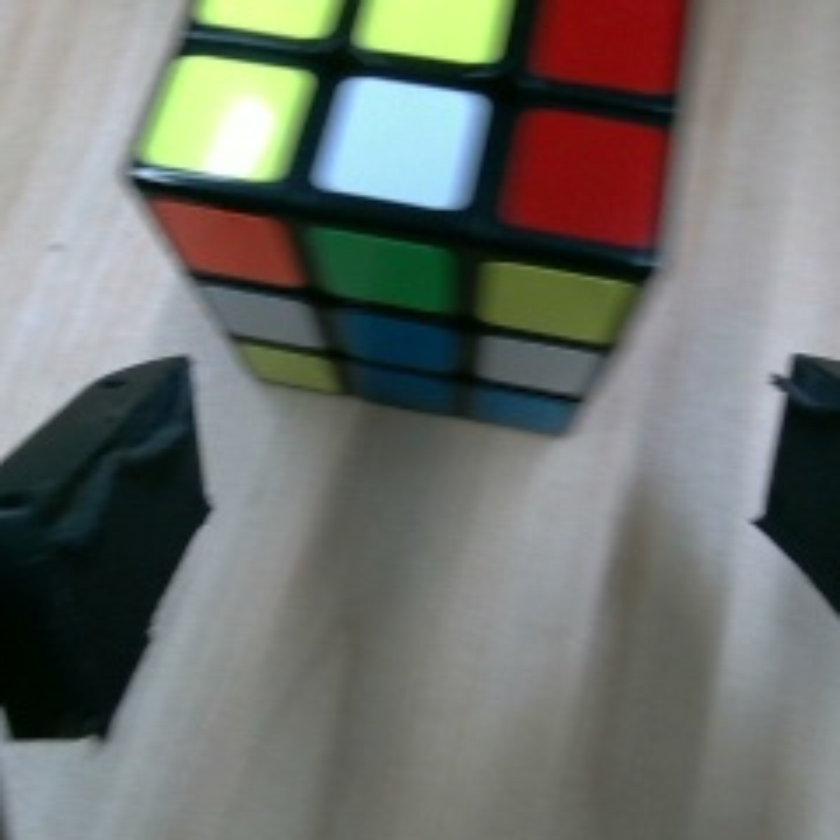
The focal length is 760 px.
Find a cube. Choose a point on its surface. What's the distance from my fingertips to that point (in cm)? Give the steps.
Where the fingertips would meet: at (502, 433), depth ≈ 11.2 cm
Cube: at (411, 194), depth ≈ 7.1 cm
Ahead = object depth − fingertip depth = 7.1 − 11.2 = -4.1 cm
Right of the fingertips ≈ -1.2 cm
Down from the fingertips ≈ -2.3 cm
Total distance = √(ahead² + right² + down²) = √((-4.1)² + (-1.2)² + (-2.3)²) = 4.9 cm
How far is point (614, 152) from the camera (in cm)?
7.3
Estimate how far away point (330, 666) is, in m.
0.116
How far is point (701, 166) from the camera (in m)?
0.143
